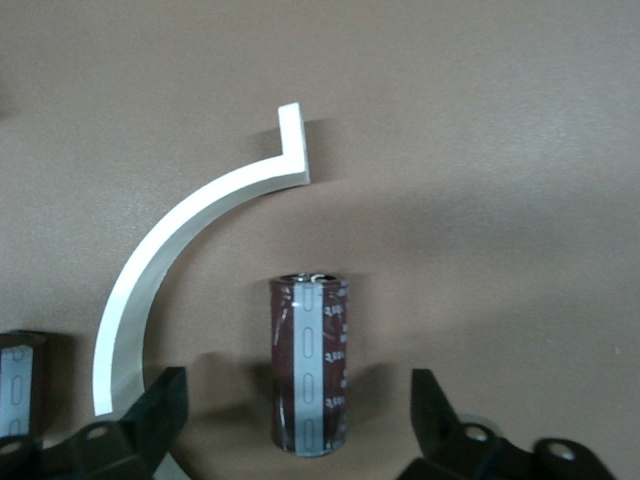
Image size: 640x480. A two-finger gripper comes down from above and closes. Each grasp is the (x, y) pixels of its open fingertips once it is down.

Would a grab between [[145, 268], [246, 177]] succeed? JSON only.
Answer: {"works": false, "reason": "too_narrow"}

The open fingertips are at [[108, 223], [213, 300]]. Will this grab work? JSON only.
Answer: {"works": true}

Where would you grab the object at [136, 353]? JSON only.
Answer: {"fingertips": [[150, 209], [214, 261]]}

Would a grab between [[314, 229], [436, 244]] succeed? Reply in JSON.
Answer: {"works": false, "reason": "misses"}

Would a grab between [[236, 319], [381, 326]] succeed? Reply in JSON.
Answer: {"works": true}

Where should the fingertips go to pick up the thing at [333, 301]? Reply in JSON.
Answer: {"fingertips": [[249, 350], [370, 352]]}

